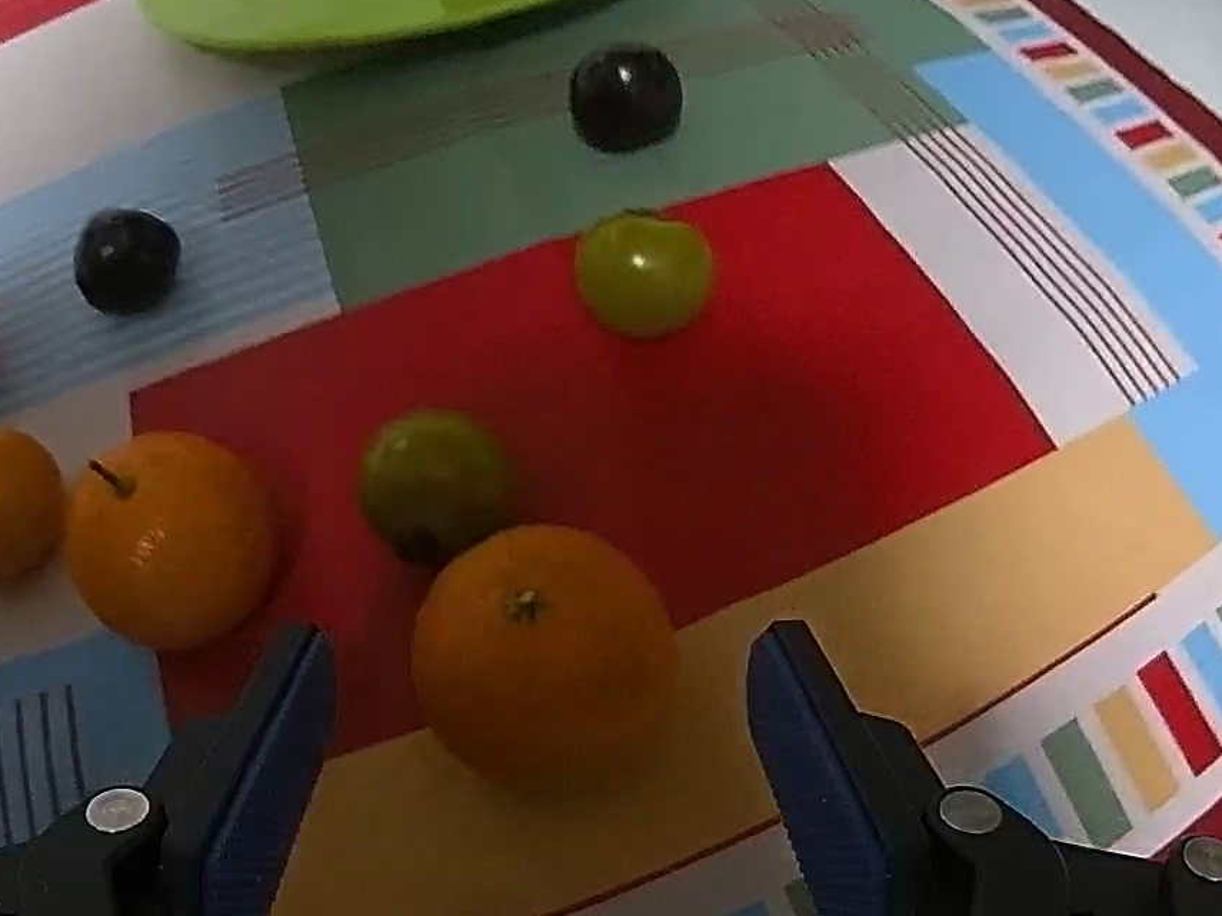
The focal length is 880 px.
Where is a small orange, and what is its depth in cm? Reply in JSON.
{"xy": [540, 646], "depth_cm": 11.9}
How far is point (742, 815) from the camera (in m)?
0.130
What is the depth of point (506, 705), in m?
0.118
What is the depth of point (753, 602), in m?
0.153
